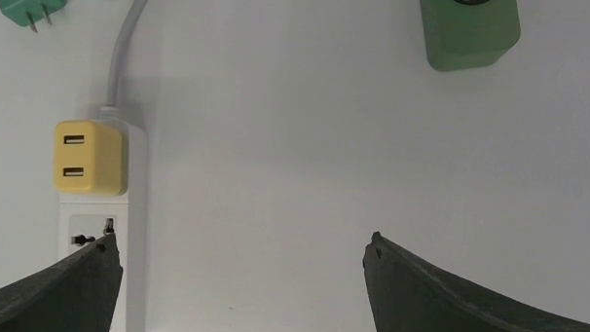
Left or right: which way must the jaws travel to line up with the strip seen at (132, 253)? left
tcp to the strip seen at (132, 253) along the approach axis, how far around 7 centimeters
